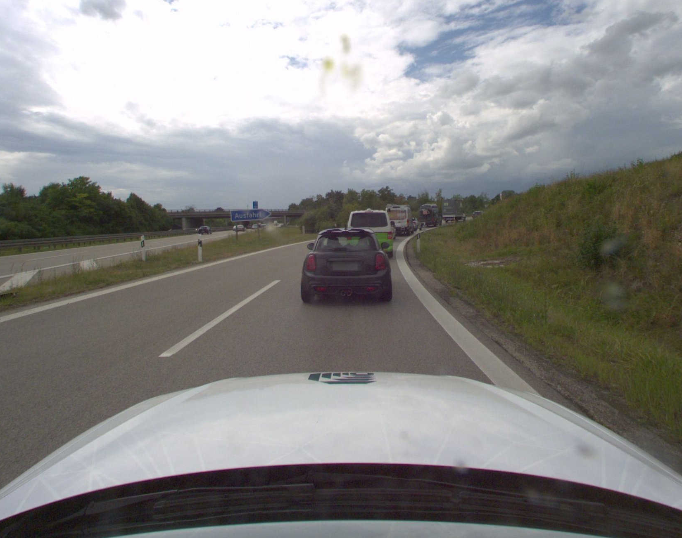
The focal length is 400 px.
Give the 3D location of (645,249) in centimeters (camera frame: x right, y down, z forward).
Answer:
(702, -47, 937)

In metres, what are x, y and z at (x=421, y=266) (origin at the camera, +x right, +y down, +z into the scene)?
(2.74, -0.13, 13.86)

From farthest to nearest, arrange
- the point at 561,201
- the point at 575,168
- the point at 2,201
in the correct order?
the point at 2,201 → the point at 575,168 → the point at 561,201

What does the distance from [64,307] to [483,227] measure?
2237cm

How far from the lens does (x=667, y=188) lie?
1124cm

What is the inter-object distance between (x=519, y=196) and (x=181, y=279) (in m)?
21.9

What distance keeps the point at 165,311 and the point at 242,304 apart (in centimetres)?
134

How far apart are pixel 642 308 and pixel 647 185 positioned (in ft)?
24.0

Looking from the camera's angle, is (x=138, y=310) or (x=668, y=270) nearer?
(x=138, y=310)

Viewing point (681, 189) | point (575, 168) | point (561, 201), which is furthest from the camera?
point (575, 168)

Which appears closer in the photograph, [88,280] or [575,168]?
[88,280]

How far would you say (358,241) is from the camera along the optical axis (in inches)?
293

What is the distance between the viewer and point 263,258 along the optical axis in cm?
1694

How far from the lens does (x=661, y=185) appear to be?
38.2ft

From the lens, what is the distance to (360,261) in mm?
7368

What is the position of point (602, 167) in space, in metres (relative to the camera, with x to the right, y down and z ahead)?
(10.42, -4.03, 15.78)

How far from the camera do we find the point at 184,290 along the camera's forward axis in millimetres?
9384

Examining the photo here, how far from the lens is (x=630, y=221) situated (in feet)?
35.9

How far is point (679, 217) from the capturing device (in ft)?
31.0

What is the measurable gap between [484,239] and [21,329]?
19822mm

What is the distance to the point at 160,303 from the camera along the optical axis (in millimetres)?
7892

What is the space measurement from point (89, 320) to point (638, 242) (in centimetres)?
1190

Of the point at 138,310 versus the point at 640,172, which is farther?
the point at 640,172
